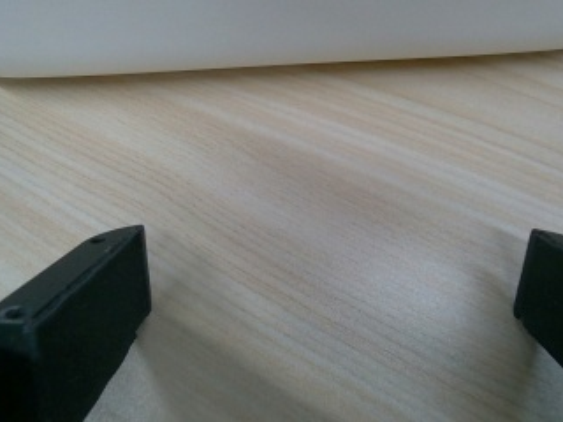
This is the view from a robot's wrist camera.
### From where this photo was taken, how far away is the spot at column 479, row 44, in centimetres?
13.6 centimetres or so.

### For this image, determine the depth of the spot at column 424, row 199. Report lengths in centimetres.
The spot at column 424, row 199 sits about 13.3 centimetres away.

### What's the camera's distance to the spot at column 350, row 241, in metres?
Roughly 0.129 metres.

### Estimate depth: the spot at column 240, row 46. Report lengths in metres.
About 0.141 metres.

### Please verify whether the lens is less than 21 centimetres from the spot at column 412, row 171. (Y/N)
Y.

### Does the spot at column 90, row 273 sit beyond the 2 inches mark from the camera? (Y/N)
Y.

